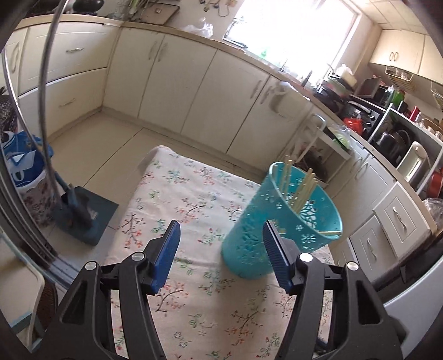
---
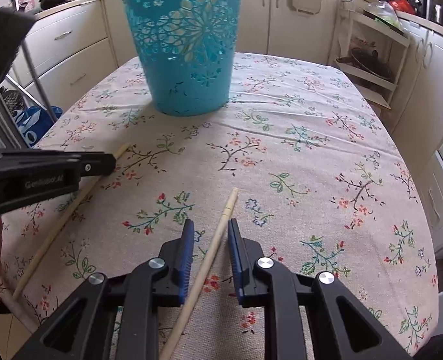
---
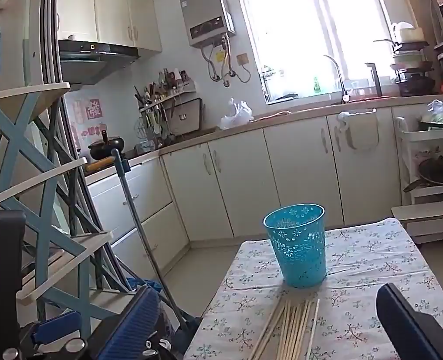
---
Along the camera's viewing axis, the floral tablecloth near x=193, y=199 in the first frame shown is 325 mm out.
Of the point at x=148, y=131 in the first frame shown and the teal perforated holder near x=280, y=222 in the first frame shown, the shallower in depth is the teal perforated holder near x=280, y=222 in the first frame shown.
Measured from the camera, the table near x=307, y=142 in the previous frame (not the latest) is 190 mm away.
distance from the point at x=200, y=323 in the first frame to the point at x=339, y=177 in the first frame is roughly 1243 mm
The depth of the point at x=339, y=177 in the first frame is 1011 mm.
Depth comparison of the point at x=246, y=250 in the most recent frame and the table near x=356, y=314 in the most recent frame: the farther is the point at x=246, y=250 in the most recent frame.
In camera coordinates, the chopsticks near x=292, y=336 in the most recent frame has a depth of 406 mm.
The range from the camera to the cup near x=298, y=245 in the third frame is 514 mm.
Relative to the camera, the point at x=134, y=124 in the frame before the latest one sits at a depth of 211 mm.
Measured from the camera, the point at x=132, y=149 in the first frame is 989 mm away.
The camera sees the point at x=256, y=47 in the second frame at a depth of 969 mm.
